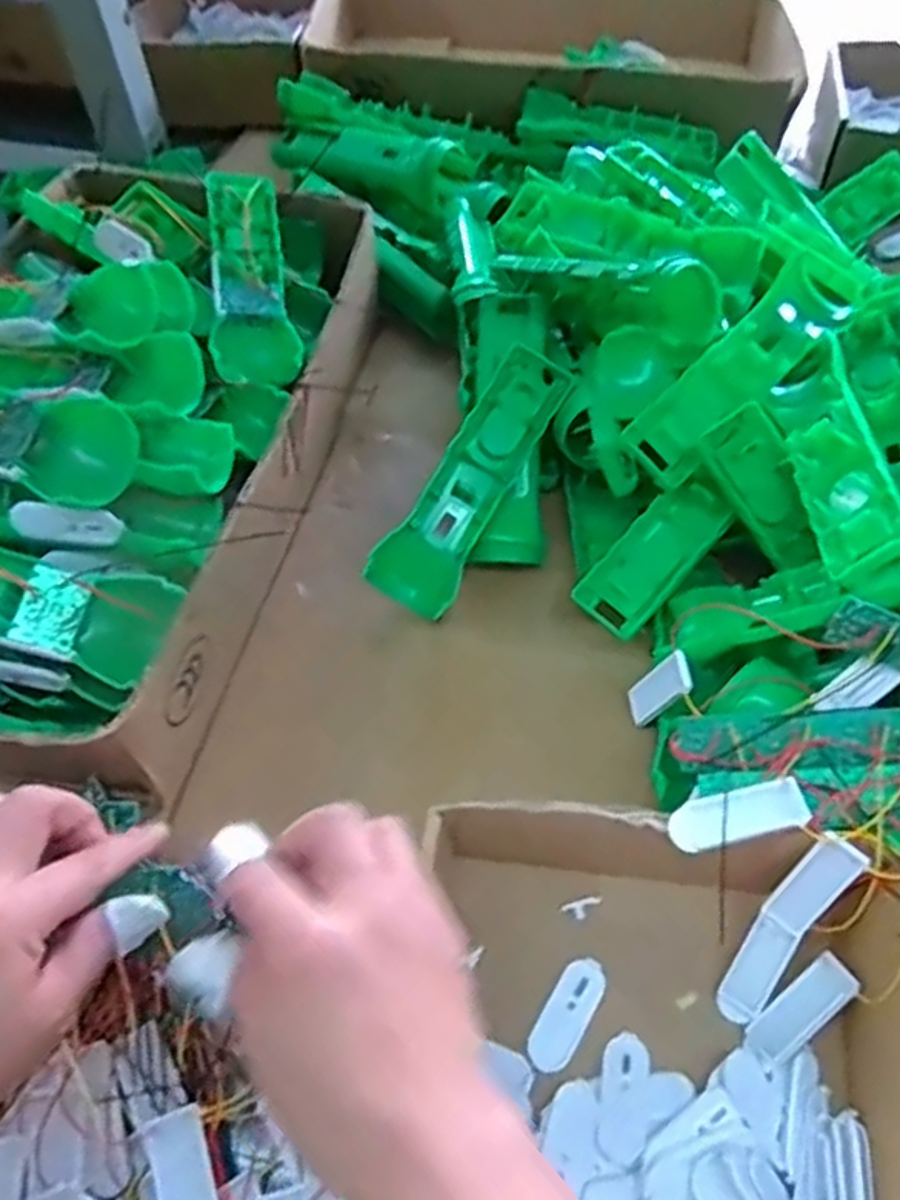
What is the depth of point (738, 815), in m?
0.374
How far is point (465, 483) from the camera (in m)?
0.510
